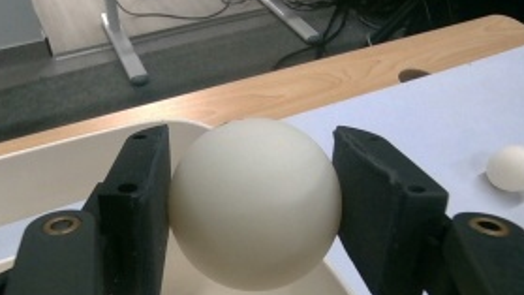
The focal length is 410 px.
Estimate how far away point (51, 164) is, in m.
0.182
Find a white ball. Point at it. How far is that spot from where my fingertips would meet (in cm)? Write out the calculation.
Where the fingertips would meet: at (242, 177), depth: about 10.8 cm
White ball: at (254, 207), depth: about 10.1 cm
Ahead = object depth - fingertip depth = 10.1 - 10.8 = -0.7 cm
Right of the fingertips: about 0.3 cm
Down from the fingertips: about 0.8 cm
Distance = sqrt(ahead^2 + right^2 + down^2) = sqrt((-0.7)^2 + 0.3^2 + 0.8^2) = 1.1 cm
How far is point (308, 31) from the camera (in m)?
1.798
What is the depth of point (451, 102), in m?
0.436
